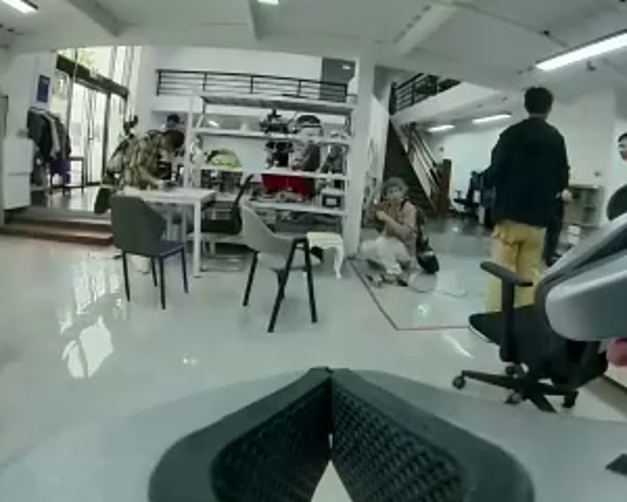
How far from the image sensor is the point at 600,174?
3.642m

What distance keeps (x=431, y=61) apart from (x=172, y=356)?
180.33 inches

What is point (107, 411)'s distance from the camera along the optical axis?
119.8cm

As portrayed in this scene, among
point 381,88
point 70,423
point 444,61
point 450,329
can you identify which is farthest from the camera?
point 381,88

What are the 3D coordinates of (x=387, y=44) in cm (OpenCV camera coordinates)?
(98.5, -273.7, 362.3)

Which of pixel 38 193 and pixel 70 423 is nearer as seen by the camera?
pixel 70 423

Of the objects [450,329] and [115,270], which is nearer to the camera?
[450,329]

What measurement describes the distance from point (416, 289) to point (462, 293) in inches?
18.28

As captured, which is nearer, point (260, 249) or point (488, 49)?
point (260, 249)

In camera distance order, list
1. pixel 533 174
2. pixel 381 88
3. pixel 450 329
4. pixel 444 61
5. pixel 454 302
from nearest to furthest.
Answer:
pixel 533 174, pixel 450 329, pixel 454 302, pixel 444 61, pixel 381 88

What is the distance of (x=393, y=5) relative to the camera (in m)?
2.639

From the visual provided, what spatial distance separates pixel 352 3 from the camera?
8.887 ft

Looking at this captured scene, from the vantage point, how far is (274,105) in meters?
3.475

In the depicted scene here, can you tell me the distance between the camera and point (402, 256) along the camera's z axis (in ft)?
10.526

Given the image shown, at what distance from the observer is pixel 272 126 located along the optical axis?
135.42 inches

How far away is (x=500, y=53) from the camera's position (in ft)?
10.853

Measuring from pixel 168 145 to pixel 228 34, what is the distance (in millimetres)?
1891

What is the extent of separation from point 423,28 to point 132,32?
3.716m

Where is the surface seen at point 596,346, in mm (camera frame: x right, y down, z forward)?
(1108, 409, 984)

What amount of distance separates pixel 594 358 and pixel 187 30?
194.37 inches

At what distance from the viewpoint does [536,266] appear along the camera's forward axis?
1.928 metres

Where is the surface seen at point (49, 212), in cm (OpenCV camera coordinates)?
(-370.8, -45.1, 370.1)

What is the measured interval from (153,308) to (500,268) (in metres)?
2.196
